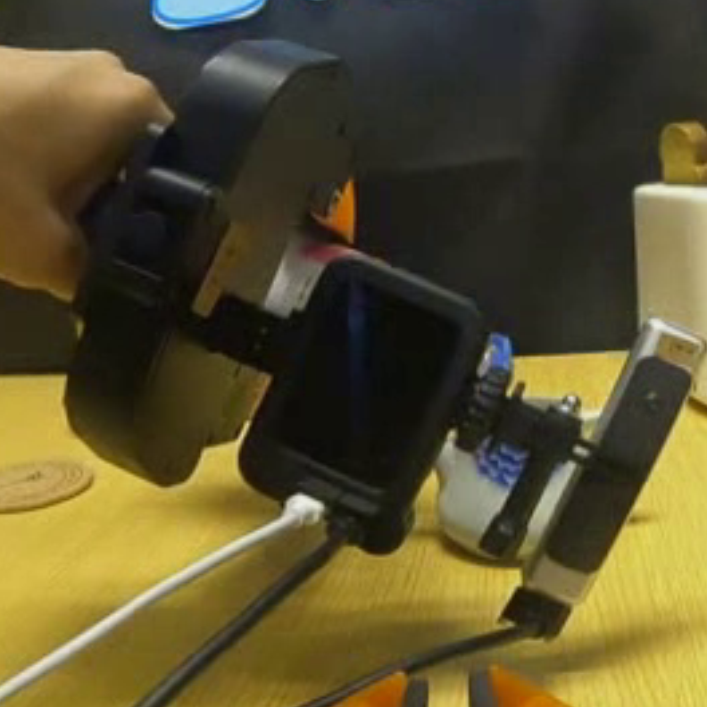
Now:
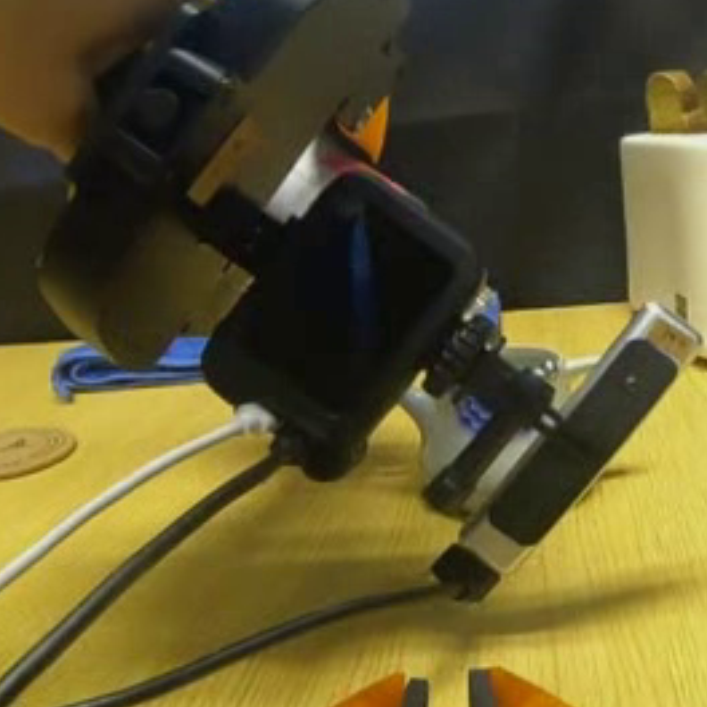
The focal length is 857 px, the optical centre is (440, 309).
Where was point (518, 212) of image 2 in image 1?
[531, 257]
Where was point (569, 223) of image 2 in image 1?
[581, 270]
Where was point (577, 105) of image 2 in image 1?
[590, 153]
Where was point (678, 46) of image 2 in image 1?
[693, 95]
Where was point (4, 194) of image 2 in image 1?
hidden
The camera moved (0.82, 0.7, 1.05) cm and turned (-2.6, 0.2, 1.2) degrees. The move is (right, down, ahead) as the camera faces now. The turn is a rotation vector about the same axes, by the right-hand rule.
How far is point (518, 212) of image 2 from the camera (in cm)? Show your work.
Match in image 1: (531, 257)
Lens distortion: too large to triangulate
Estimated depth ≈ 73.7 cm
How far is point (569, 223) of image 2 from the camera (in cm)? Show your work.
Match in image 1: (581, 270)
Lens distortion: too large to triangulate
Estimated depth ≈ 73.8 cm
